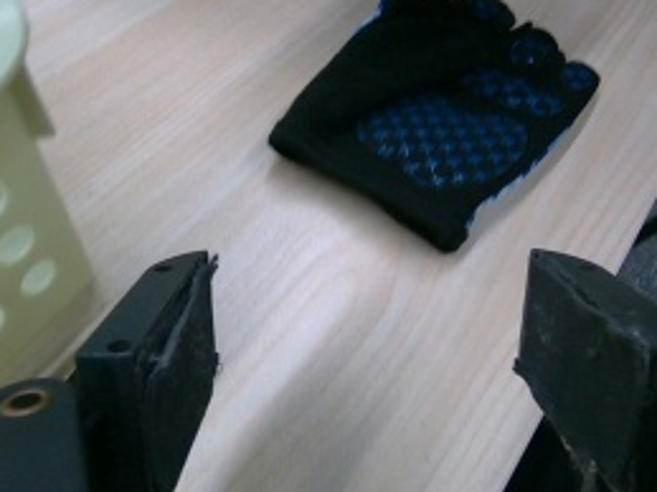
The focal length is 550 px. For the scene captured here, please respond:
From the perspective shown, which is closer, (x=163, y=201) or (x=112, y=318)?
(x=112, y=318)

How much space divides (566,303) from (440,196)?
0.271 feet

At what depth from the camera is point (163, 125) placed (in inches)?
7.20

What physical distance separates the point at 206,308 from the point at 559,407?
0.196 feet

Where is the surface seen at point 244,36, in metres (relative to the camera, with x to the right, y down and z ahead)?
(-0.032, -0.080, 0.210)

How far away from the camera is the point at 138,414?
0.07 meters

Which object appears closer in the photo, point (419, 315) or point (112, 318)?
point (112, 318)

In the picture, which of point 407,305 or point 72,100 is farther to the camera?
point 72,100

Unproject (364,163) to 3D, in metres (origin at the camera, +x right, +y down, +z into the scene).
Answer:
(0.011, -0.025, 0.169)

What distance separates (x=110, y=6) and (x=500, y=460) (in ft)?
0.68

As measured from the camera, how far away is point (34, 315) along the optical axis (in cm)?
13.3

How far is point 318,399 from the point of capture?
0.458ft

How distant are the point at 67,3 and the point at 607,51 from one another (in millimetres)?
215

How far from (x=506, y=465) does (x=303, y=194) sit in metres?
0.10

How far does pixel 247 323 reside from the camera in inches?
5.85

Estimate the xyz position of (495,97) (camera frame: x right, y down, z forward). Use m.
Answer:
(0.059, -0.052, 0.194)

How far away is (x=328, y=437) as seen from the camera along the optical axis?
13.5cm

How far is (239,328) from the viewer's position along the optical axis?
0.15m

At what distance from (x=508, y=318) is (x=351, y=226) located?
0.173 feet

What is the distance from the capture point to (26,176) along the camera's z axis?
0.10 metres

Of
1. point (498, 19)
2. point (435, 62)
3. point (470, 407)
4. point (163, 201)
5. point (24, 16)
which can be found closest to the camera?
point (24, 16)

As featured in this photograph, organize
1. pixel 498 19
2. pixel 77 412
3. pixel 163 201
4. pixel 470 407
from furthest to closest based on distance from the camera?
pixel 498 19
pixel 163 201
pixel 470 407
pixel 77 412

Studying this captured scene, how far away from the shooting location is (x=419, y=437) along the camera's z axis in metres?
0.14
